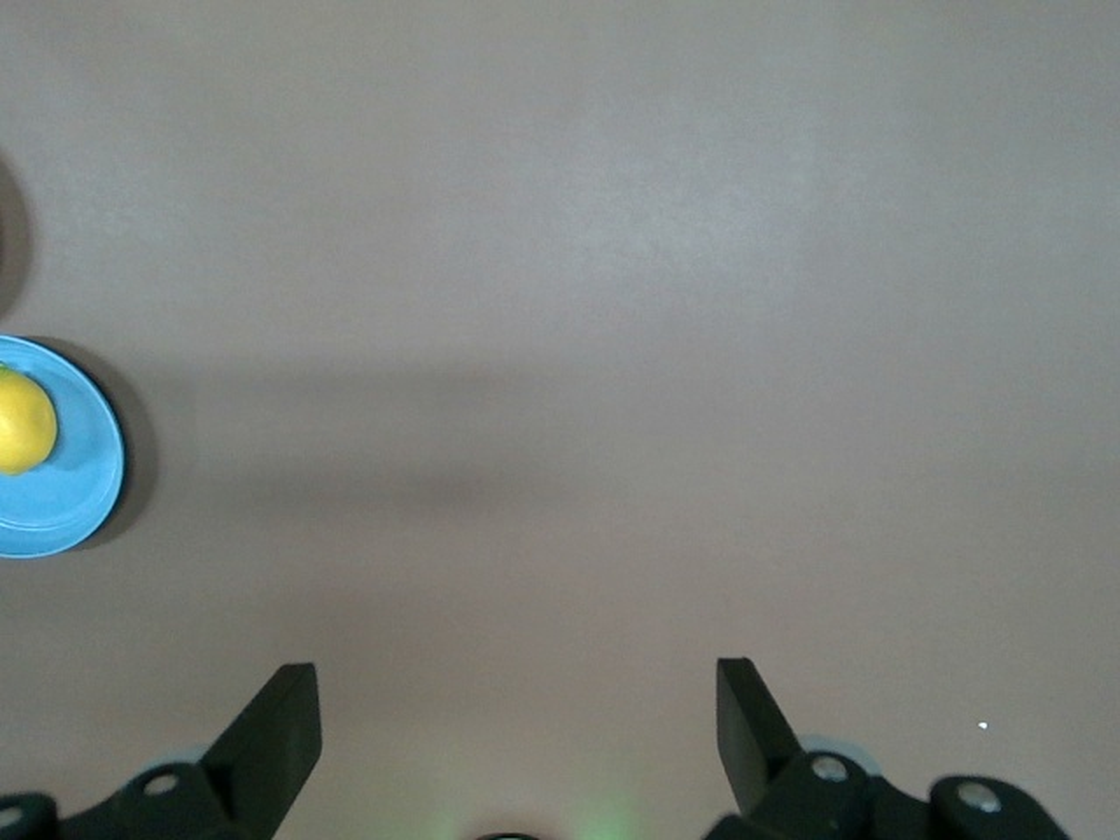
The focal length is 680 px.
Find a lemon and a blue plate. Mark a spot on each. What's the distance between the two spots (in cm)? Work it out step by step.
Lemon: pixel (28, 424), depth ≈ 54.8 cm
Blue plate: pixel (53, 506), depth ≈ 59.5 cm
Offset in the image plane ≈ 7.5 cm
Depth offset = 59.5 - 54.8 = 4.7 cm
Total distance = sqrt(offset in the image plane^2 + depth offset^2) = sqrt(7.5^2 + 4.7^2) = 8.9 cm
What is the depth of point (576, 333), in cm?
58.3
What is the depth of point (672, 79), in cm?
54.3
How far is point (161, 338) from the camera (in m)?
0.581
